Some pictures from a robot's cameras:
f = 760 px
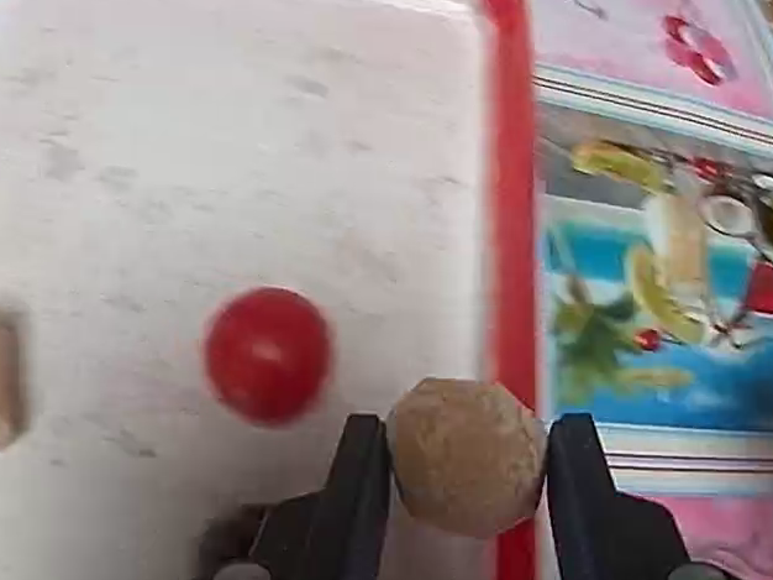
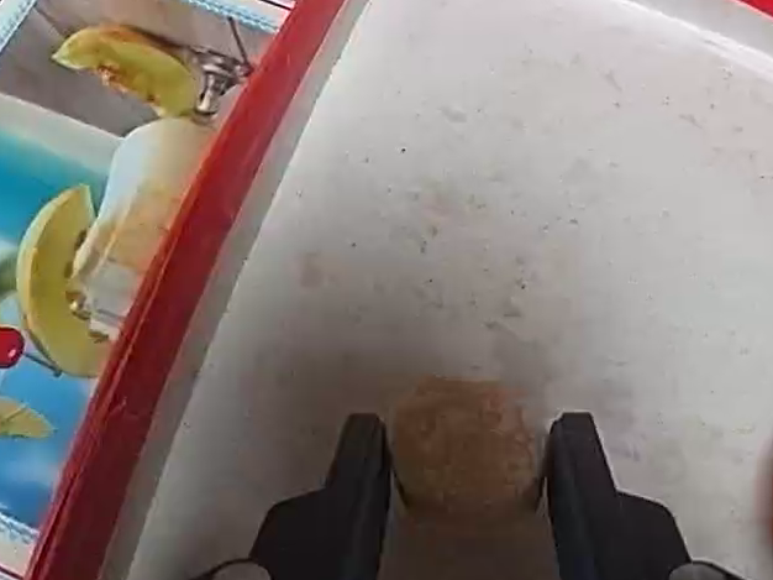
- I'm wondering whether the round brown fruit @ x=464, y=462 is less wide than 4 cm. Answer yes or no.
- yes
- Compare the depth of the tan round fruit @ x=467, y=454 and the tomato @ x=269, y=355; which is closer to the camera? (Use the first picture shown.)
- the tan round fruit
